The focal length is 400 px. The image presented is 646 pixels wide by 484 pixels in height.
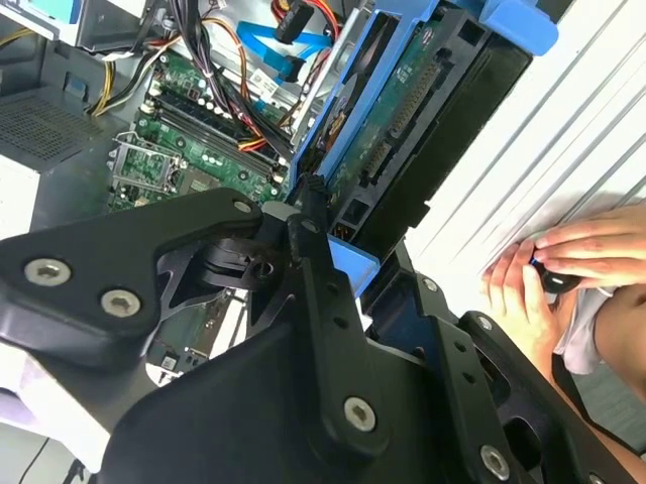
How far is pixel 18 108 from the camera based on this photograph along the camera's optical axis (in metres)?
0.36

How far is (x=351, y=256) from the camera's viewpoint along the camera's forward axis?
0.391 ft

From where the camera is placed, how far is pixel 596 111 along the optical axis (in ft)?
1.35

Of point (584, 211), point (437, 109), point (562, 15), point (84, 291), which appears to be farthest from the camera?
point (584, 211)

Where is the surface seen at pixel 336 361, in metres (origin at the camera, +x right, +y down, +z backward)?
(0.003, 0.021, -0.070)

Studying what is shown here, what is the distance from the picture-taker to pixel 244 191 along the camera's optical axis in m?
0.46

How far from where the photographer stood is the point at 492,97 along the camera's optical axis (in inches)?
3.99

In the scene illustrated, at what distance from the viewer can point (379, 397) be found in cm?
6.7

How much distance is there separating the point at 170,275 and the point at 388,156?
6.7 centimetres

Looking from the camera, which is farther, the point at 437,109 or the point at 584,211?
the point at 584,211

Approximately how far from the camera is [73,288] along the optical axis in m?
0.06

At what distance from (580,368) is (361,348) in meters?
0.92

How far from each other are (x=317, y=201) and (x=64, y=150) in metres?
0.31

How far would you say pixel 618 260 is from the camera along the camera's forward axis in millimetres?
417

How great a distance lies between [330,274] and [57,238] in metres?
0.06

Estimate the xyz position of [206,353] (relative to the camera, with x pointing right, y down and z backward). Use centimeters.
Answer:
(-13.4, 13.3, -46.8)

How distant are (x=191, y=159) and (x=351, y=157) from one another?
1.145 ft

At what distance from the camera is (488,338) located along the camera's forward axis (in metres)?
0.11

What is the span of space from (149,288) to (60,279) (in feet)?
0.04

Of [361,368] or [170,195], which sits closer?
[361,368]

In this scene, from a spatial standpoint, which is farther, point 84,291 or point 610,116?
point 610,116

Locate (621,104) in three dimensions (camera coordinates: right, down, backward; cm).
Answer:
(30.8, -14.0, -40.6)

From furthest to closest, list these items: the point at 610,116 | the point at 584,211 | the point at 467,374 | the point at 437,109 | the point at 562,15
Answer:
the point at 584,211
the point at 610,116
the point at 562,15
the point at 437,109
the point at 467,374
